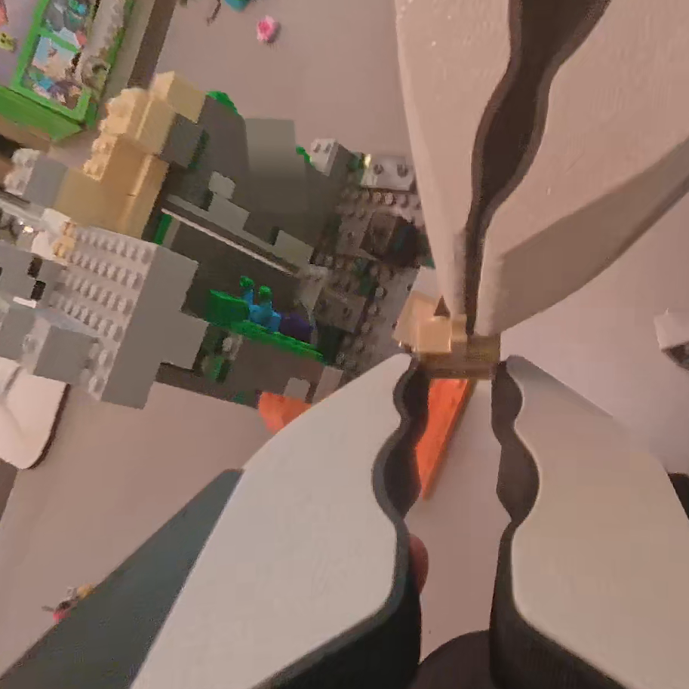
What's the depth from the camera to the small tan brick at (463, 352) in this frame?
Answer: Approximately 4.7 in.
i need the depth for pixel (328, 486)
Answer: Approximately 3.6 in.
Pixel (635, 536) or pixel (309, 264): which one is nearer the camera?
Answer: Pixel (635, 536).
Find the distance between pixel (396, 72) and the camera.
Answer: Approximately 12.0 in.
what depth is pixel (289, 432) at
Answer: Approximately 4.1 in.
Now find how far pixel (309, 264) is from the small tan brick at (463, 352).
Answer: Approximately 7.4 in.
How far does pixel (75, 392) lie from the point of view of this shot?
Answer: Approximately 18.3 in.
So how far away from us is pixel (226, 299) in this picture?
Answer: Approximately 9.9 in.
